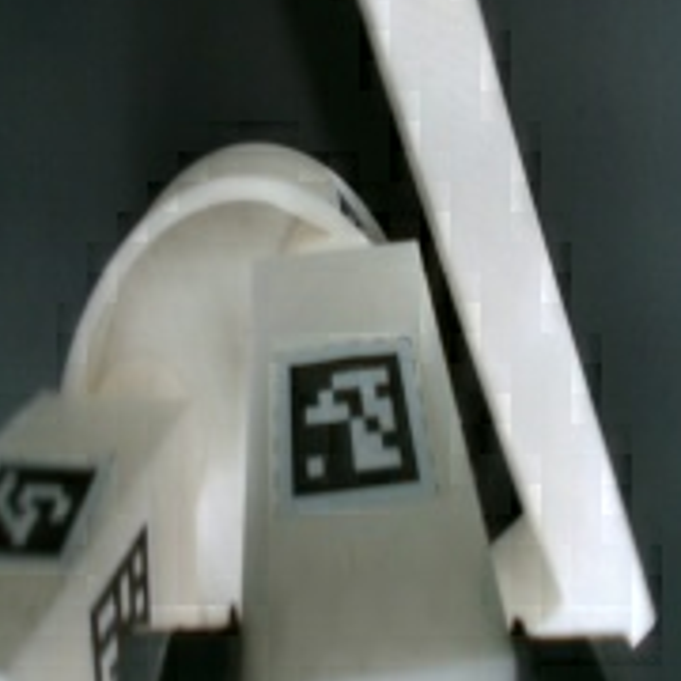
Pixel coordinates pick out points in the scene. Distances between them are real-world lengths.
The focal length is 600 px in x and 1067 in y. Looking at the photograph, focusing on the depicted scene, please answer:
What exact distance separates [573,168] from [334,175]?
0.221 feet

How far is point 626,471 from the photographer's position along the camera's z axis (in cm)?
18.8

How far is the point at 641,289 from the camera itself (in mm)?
178

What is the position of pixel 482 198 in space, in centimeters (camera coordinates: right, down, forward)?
(3.3, -1.8, 13.9)

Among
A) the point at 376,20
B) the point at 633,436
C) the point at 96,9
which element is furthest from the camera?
the point at 633,436

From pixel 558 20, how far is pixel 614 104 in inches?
0.85

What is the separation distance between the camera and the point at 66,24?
0.156 metres

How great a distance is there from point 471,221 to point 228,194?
60 millimetres

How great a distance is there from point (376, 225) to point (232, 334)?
1.69 inches

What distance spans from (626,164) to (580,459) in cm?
5.2

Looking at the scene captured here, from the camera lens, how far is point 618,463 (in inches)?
7.36

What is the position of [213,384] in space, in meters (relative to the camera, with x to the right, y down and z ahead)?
(-0.035, 0.007, 0.163)

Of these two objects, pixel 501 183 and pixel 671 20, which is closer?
pixel 501 183

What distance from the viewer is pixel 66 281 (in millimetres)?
168

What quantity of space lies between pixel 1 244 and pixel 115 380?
39mm

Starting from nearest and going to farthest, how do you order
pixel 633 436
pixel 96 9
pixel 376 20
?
pixel 376 20
pixel 96 9
pixel 633 436

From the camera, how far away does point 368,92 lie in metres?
0.163

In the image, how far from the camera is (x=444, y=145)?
0.136 meters

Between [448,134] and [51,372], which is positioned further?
[51,372]

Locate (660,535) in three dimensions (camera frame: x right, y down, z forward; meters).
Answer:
(0.102, 0.035, 0.192)

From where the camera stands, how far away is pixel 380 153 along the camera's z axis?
0.166m

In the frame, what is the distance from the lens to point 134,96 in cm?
16.0

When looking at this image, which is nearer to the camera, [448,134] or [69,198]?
[448,134]
